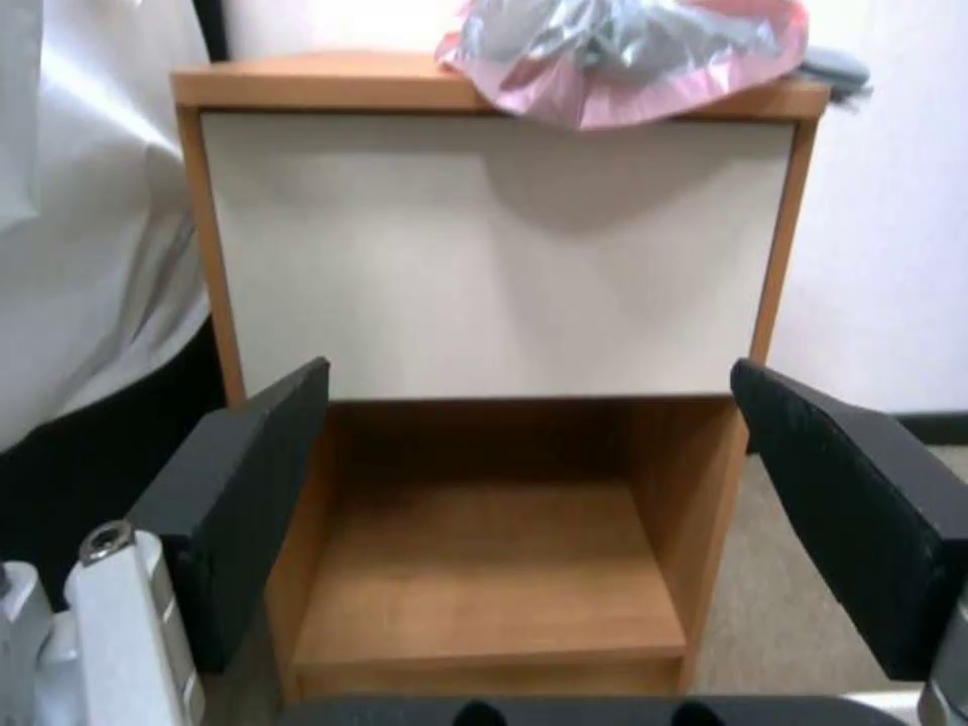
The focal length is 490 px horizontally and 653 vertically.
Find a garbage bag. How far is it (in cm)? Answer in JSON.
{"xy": [625, 50], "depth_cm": 23.7}
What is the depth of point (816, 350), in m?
0.736
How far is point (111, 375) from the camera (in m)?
0.300
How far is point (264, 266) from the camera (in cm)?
31.0
